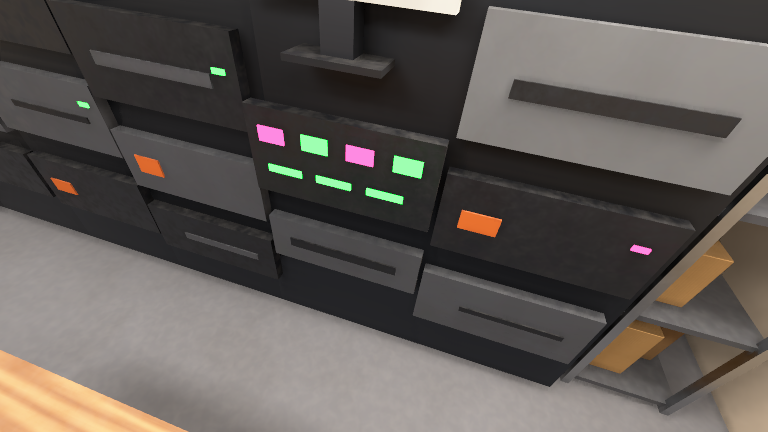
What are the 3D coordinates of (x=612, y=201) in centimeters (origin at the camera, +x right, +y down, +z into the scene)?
(72.4, -4.6, 102.5)

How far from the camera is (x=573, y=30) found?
755 mm

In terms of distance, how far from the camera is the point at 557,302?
133.2 centimetres

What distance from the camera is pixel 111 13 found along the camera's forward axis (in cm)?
109.3

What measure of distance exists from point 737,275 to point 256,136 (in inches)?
102.25

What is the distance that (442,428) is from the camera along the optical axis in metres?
1.54

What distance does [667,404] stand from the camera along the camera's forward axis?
1.64 metres

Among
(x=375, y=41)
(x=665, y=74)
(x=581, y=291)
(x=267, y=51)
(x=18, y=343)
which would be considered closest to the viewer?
(x=665, y=74)

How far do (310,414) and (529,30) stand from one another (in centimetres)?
173.5

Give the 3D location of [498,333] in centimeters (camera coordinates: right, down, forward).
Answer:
(53.3, 54.7, 150.5)

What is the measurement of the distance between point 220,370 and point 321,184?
1172mm

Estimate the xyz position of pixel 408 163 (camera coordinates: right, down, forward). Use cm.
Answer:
(8.0, -17.2, 105.8)

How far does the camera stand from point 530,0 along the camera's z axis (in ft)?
2.58

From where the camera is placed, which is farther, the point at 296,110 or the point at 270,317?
the point at 270,317

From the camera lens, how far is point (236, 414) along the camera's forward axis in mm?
1516

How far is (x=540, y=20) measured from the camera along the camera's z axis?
2.500ft

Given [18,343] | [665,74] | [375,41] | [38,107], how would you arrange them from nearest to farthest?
[665,74] → [375,41] → [38,107] → [18,343]

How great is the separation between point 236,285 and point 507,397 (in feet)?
5.58

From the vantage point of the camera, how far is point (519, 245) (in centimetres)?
116.9

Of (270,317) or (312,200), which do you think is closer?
(312,200)

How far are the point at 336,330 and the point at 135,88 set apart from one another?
1.49 meters

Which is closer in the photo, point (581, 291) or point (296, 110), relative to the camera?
point (296, 110)

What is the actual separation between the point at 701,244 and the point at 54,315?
3030mm
